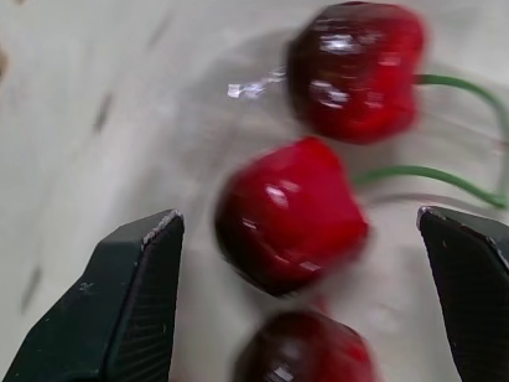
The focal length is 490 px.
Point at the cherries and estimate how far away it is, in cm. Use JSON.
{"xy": [289, 213], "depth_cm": 9.2}
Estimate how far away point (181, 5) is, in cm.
12.2
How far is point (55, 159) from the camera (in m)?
0.120
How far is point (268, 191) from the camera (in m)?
0.094
